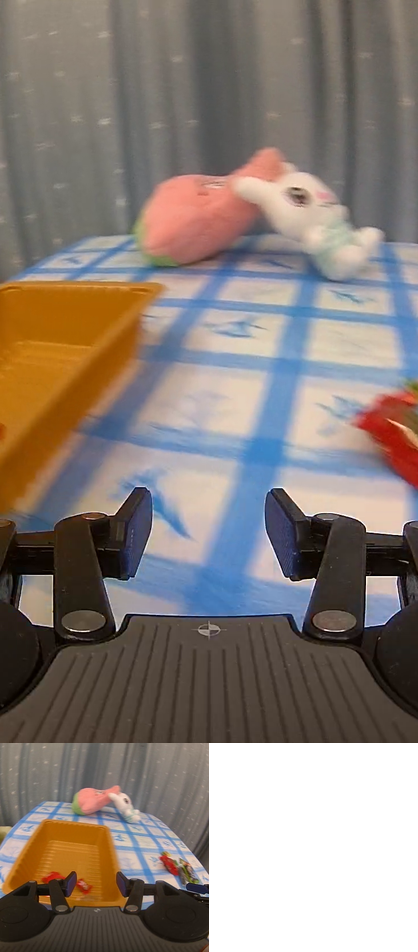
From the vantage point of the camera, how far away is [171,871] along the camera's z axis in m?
0.349

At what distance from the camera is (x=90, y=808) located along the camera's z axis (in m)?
0.499

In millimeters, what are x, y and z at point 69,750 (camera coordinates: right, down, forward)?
(-203, -602, 538)

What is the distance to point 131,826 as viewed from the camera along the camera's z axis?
58.0cm

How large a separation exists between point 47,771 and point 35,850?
0.623m

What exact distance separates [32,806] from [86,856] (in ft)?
2.244

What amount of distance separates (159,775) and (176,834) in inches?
26.00

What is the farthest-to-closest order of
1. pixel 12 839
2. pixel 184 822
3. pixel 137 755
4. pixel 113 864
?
1. pixel 184 822
2. pixel 137 755
3. pixel 12 839
4. pixel 113 864

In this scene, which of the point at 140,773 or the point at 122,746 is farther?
the point at 140,773

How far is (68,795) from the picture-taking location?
0.731 metres

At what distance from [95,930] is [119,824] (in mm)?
547

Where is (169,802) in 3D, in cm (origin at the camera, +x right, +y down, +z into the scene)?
(53.6, -36.0, 83.2)

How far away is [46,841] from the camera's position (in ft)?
1.112

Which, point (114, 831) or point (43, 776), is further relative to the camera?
point (43, 776)

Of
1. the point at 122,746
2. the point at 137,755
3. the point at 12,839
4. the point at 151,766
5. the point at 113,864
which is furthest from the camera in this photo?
the point at 151,766

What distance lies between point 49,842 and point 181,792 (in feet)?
3.284

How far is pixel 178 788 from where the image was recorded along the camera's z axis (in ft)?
2.433

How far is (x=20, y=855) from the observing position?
8.12 inches

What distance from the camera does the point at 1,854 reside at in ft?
0.845

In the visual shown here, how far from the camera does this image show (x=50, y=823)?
0.343m

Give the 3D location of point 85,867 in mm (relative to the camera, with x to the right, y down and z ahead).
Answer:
(-50, 53, 312)

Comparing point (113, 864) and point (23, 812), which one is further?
point (23, 812)

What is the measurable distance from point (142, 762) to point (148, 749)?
106mm
